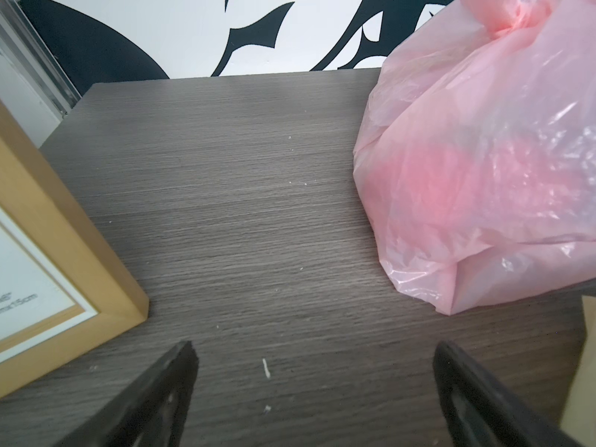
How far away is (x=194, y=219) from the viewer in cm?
21.5

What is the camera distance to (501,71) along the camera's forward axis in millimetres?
104

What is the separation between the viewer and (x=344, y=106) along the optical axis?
1.082ft

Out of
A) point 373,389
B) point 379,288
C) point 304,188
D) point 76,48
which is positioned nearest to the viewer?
point 373,389

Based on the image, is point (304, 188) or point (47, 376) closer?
point (47, 376)

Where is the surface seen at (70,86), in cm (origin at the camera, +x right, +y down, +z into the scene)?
(-33.6, -18.9, 37.8)

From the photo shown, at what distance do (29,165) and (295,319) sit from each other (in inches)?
5.70

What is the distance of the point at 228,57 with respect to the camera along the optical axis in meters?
0.378

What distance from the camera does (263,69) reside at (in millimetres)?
393

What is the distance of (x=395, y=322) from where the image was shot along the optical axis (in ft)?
0.522

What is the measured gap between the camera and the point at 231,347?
15.4 centimetres

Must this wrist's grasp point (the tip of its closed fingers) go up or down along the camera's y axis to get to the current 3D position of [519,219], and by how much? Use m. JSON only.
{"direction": "up", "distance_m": 0.050}

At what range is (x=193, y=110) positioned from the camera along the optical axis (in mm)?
330

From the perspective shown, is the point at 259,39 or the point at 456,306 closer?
the point at 456,306

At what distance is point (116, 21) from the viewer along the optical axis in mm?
337

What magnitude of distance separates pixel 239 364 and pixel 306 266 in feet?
0.235

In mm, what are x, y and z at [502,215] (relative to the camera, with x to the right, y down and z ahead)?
(94, -3, 111)

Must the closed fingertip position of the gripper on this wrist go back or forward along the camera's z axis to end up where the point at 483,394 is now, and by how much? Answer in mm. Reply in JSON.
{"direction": "back", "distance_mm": 28}

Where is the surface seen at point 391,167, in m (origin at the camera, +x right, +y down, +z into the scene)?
(0.058, -0.033, 0.151)

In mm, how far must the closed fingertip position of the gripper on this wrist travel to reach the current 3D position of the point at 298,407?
59

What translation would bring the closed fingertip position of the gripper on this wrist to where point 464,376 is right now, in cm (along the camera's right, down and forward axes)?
(4.7, -0.4, -2.0)

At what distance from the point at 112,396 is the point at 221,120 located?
26.9 cm

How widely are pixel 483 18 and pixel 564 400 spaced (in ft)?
0.645

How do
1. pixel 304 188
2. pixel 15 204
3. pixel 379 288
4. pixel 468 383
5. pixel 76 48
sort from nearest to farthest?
pixel 468 383 < pixel 15 204 < pixel 379 288 < pixel 304 188 < pixel 76 48

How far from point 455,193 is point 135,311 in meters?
0.187

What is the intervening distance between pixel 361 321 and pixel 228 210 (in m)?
0.136

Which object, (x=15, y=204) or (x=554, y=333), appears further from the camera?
(x=554, y=333)
